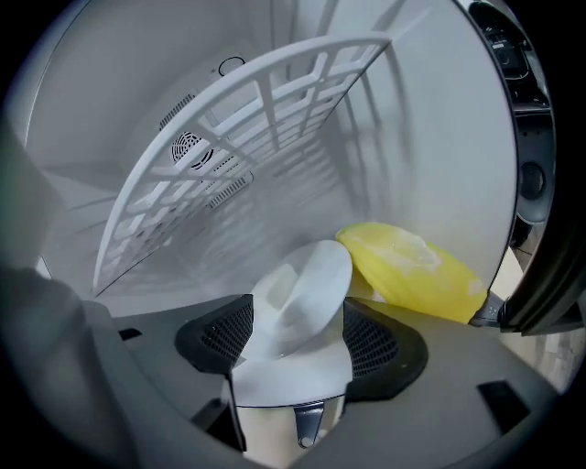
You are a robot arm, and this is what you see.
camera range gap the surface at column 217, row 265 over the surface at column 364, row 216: 4.3 centimeters.
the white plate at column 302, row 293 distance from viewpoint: 12.2 centimeters.
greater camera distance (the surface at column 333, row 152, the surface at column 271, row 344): The surface at column 333, row 152.
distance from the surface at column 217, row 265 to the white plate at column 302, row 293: 19.6 centimeters.
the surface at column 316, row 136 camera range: 18.0 centimeters.
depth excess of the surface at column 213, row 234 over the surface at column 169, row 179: 15.9 centimeters.
